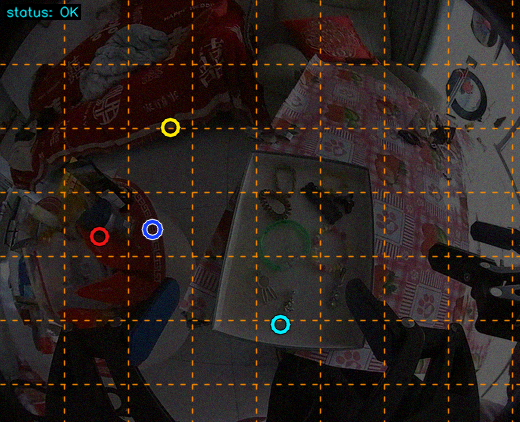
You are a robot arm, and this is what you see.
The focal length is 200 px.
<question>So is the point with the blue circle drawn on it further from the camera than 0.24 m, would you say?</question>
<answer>yep</answer>
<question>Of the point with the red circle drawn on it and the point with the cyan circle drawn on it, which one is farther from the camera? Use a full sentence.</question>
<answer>Between the point with the red circle drawn on it and the point with the cyan circle drawn on it, the one that lies farther from the camera is the point with the red circle drawn on it.</answer>
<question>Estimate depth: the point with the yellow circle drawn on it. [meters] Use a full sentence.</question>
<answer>The distance between the lens and the point with the yellow circle drawn on it is 0.998 m.</answer>
